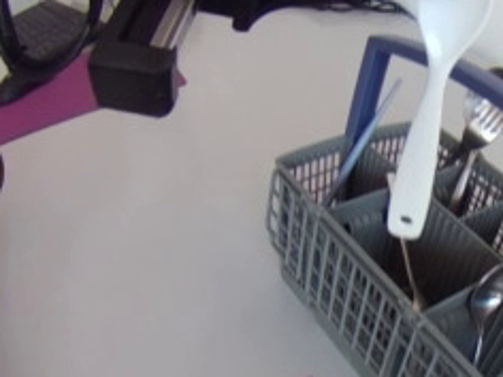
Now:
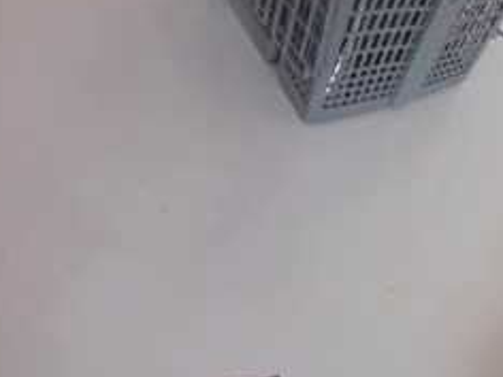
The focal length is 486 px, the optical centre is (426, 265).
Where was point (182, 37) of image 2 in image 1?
[279, 366]
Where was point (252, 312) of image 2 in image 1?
out of view
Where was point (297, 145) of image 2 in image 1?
out of view
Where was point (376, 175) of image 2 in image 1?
out of view
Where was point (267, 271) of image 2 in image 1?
out of view
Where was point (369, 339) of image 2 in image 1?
out of view
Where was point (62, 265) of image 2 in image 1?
out of view
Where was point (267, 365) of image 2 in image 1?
out of view
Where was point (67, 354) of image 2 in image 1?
out of view
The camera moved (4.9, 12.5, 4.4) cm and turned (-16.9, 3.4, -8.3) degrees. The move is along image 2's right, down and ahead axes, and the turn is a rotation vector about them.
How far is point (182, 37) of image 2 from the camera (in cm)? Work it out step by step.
Same point in image 1: (279, 366)
Lens distortion: too large to triangulate
Depth by eye ≈ 29.7 cm
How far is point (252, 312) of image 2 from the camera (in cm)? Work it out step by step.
Same point in image 1: out of view, so can't triangulate
Depth by eye ≈ 23.8 cm
